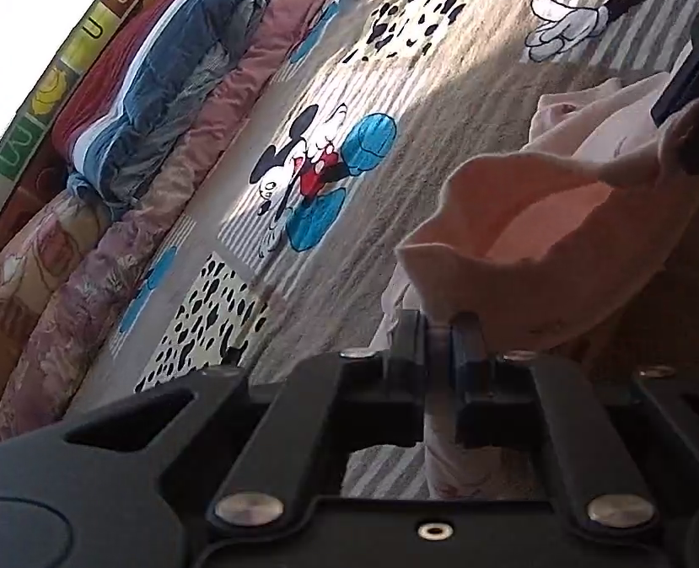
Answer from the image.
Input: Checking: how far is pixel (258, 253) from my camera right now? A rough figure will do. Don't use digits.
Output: thirty inches
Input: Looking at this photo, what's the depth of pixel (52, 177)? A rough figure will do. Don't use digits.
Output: fifty-nine inches
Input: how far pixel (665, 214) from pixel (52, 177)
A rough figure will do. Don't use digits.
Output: sixty-three inches
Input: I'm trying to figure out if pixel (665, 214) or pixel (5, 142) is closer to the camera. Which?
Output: pixel (665, 214)
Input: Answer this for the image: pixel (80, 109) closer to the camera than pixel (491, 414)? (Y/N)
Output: N
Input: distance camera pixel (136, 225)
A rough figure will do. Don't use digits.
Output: forty-six inches
